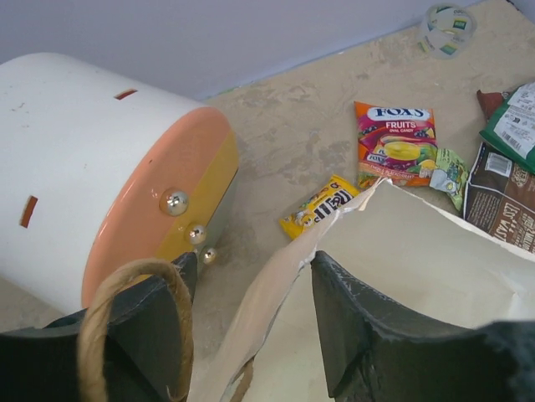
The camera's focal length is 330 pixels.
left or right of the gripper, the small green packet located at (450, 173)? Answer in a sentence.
Pretty sure it's right.
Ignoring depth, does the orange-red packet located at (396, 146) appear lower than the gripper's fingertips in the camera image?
No.
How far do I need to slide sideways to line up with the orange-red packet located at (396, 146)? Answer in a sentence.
It comes to 20.1 centimetres to the right.
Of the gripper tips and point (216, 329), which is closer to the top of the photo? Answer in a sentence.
The gripper tips are nearer the top of the photo than point (216, 329).
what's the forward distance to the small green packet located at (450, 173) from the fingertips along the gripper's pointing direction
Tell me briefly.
Around 26.9 centimetres to go.
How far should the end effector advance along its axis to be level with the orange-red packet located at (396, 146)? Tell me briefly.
31.6 centimetres.
